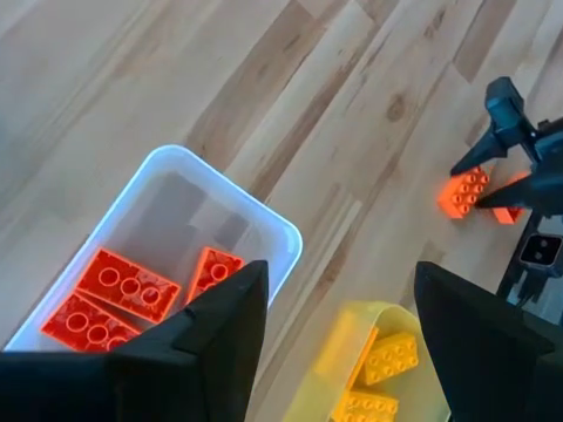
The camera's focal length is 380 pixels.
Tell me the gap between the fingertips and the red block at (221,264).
21 cm
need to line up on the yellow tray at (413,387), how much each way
right: 10 cm, then down: 27 cm
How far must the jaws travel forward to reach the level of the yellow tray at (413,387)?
24 cm
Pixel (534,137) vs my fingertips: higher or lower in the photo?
higher
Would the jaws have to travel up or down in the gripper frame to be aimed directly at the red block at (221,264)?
down
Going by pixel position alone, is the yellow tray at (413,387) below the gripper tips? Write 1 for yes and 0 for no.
1
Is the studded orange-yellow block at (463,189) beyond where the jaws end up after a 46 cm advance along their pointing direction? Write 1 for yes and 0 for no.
0
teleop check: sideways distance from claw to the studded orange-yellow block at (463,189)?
right: 16 cm
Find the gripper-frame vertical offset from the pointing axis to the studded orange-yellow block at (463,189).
down: 7 cm
